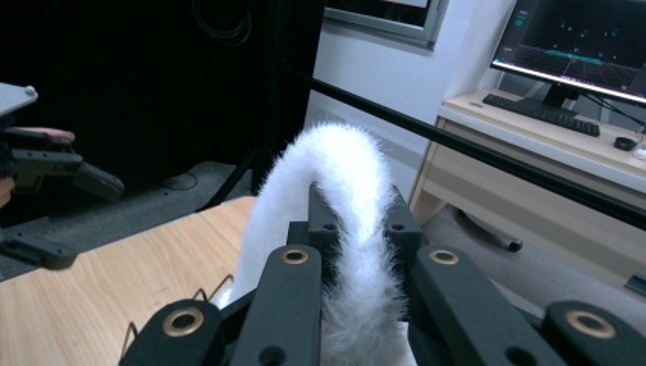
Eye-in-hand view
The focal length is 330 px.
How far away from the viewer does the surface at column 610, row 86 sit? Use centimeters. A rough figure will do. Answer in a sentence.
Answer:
The surface at column 610, row 86 has a depth from the camera of 125 cm.
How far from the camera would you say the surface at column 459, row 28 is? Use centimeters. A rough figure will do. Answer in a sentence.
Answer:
The range from the camera to the surface at column 459, row 28 is 119 cm.
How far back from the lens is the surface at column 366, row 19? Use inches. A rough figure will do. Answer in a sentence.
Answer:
The z-distance from the camera to the surface at column 366, row 19 is 55 in.
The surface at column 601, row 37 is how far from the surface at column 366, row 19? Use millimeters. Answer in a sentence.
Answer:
The distance of the surface at column 366, row 19 from the surface at column 601, row 37 is about 887 mm.
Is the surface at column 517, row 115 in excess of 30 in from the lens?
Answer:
yes
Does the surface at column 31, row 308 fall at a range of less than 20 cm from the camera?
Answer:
no
